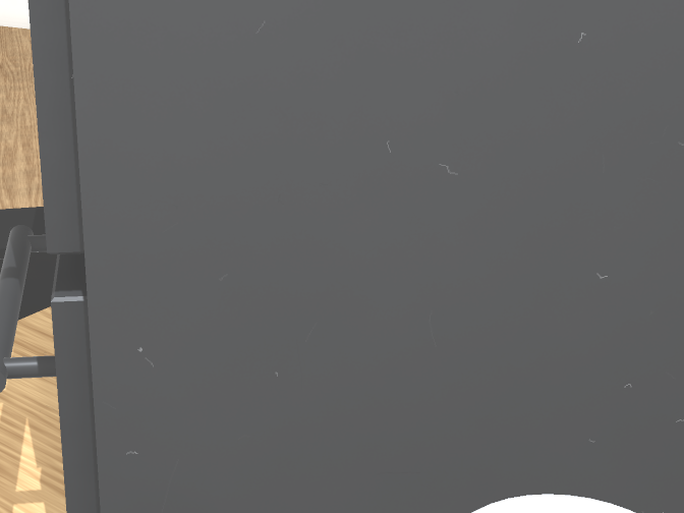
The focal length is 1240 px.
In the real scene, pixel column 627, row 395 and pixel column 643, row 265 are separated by 45 mm, point to point.
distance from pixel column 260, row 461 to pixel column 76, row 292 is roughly 75 mm
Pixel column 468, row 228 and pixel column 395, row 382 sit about 53 mm from each other.
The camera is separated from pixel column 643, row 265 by 370 mm.
